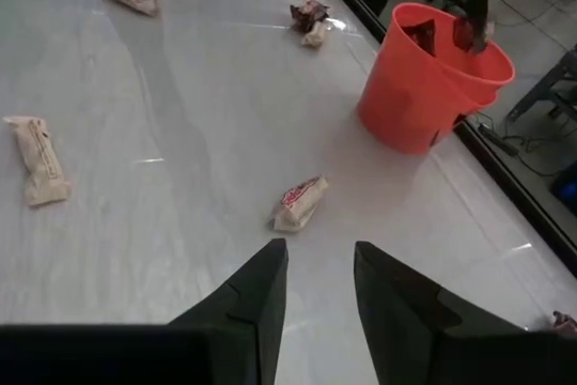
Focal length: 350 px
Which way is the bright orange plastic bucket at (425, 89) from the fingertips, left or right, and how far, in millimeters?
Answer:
right 122
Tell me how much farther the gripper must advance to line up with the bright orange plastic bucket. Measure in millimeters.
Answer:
257
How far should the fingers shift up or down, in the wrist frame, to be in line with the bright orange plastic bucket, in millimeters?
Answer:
up 33
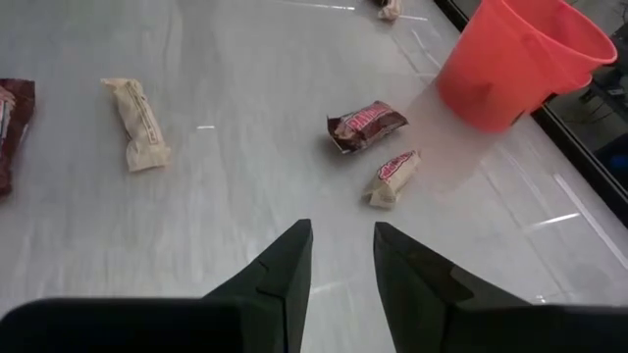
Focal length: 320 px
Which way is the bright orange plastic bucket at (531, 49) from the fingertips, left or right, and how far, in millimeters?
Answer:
right 183
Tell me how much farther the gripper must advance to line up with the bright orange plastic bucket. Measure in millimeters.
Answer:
210
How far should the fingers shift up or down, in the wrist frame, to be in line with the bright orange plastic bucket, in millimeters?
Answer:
up 64
